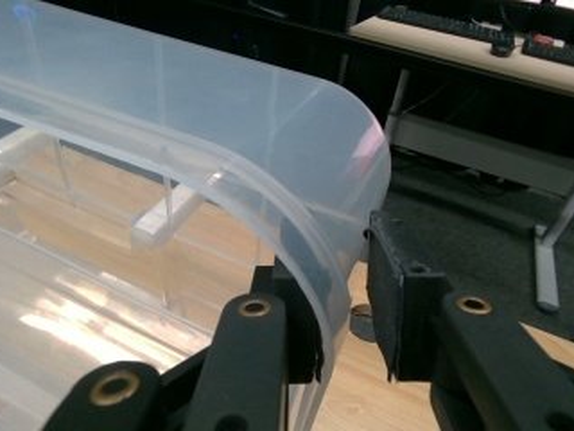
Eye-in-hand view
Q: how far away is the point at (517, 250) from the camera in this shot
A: 1551 mm
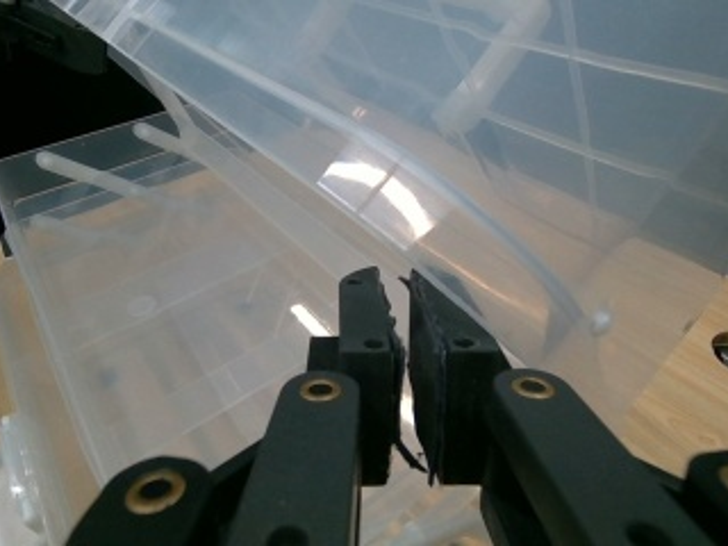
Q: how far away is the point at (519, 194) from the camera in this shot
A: 107 mm
